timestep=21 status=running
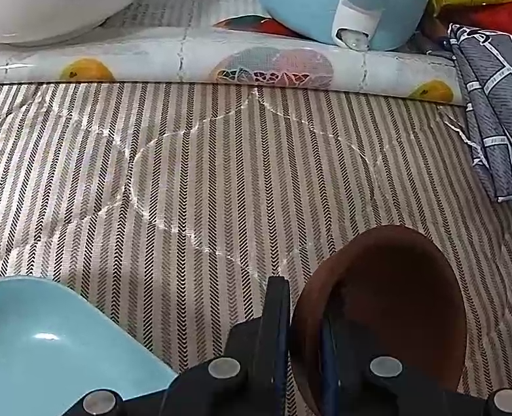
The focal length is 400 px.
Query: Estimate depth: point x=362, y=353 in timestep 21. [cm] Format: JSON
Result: {"estimate_cm": 8.6}
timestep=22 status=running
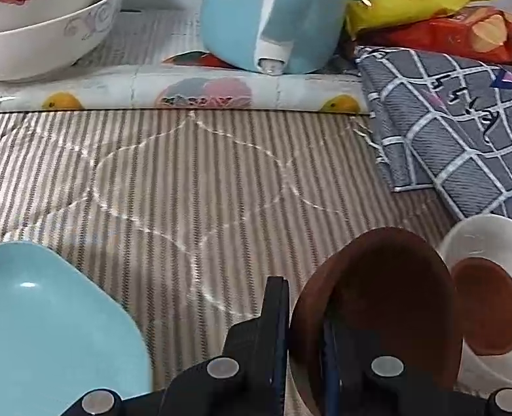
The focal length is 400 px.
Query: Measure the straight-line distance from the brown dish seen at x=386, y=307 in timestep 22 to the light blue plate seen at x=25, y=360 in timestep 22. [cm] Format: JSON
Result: {"estimate_cm": 19.9}
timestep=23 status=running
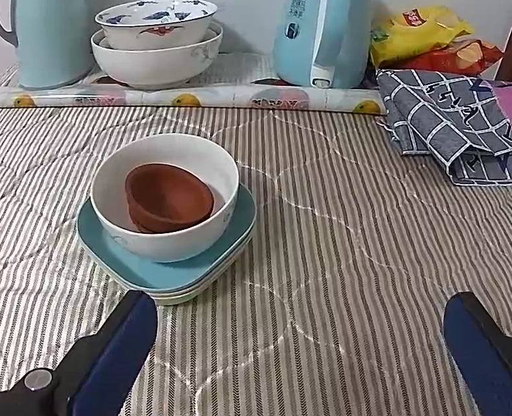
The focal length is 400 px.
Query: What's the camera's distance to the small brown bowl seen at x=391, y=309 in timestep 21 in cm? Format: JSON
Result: {"estimate_cm": 13.5}
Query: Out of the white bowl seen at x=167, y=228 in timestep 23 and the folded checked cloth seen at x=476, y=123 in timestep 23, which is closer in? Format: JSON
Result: {"estimate": "white bowl"}
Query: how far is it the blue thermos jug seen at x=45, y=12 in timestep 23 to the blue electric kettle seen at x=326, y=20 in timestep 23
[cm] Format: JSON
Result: {"estimate_cm": 39.5}
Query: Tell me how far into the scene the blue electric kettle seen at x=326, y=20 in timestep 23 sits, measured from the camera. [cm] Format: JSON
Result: {"estimate_cm": 44.1}
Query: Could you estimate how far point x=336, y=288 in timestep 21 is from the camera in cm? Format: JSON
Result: {"estimate_cm": 11.1}
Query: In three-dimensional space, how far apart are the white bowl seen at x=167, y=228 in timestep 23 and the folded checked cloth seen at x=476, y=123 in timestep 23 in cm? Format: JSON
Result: {"estimate_cm": 42.7}
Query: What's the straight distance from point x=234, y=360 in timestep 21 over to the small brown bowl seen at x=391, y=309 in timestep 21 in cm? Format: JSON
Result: {"estimate_cm": 7.4}
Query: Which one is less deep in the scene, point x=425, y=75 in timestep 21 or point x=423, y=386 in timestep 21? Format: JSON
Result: {"estimate": "point x=423, y=386 in timestep 21"}
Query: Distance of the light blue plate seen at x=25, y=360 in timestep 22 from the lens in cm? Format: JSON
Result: {"estimate_cm": 19.5}
